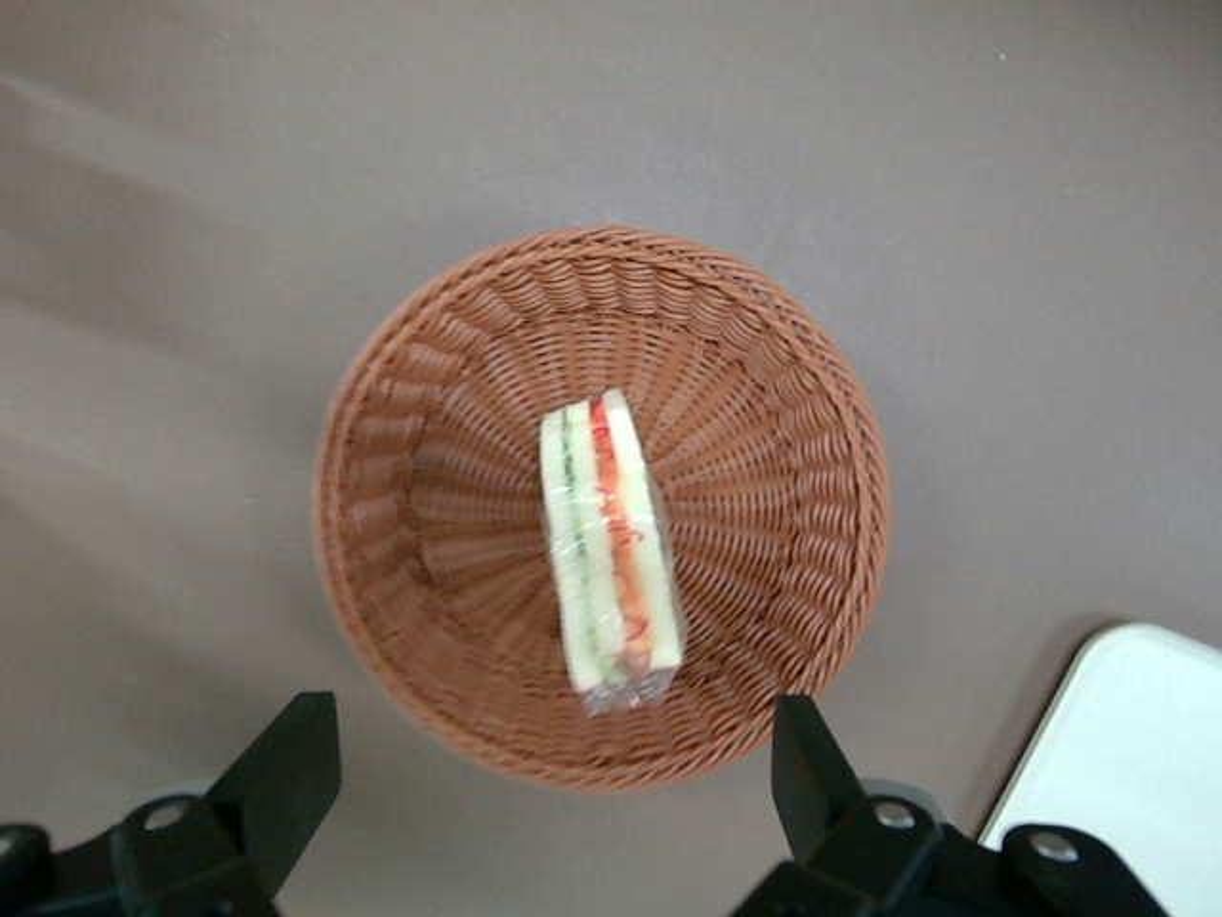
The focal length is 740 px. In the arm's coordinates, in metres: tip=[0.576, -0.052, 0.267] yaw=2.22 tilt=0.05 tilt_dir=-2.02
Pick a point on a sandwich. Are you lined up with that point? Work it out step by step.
Sandwich: pixel (606, 564)
Where the gripper would land: (595, 536)
Offset right in the picture ≈ 0.005 m
Offset up in the picture ≈ -0.010 m
Picture right, in the arm's axes = (cos(yaw), sin(yaw)) = (cos(2.22), sin(2.22)) = (-0.605, 0.797)
Picture up, in the arm's axes = (-sin(yaw), cos(yaw)) = (-0.797, -0.605)
Move = offset right * picture right + offset up * picture up = 0.005 * (-0.605, 0.797) + (-0.010) * (-0.797, -0.605) = (0.005, 0.010) m
New position = tip + move = (0.576, -0.052) + (0.005, 0.010) = (0.581, -0.042) m
Distance to move = sqrt(0.005^2 + 0.010^2) = 0.011 m
Lined up (within 0.02 m)? 0.011 < 0.02, so yes
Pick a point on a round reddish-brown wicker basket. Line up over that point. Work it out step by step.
Round reddish-brown wicker basket: pixel (400, 419)
Where the gripper would land: (595, 536)
Offset right in the picture ≈ -0.108 m
Offset up in the picture ≈ 0.050 m
Picture right, in the arm's axes = (cos(yaw), sin(yaw)) = (cos(2.22), sin(2.22)) = (-0.605, 0.797)
Picture up, in the arm's axes = (-sin(yaw), cos(yaw)) = (-0.797, -0.605)
Move = offset right * picture right + offset up * picture up = -0.108 * (-0.605, 0.797) + 0.050 * (-0.797, -0.605) = (0.025, -0.116) m
New position = tip + move = (0.576, -0.052) + (0.025, -0.116) = (0.601, -0.168) m
Distance to move = sqrt(0.025^2 + (-0.116)^2) = 0.119 m
Lined up already (within 0.02 m)? 0.119 >= 0.02, so no
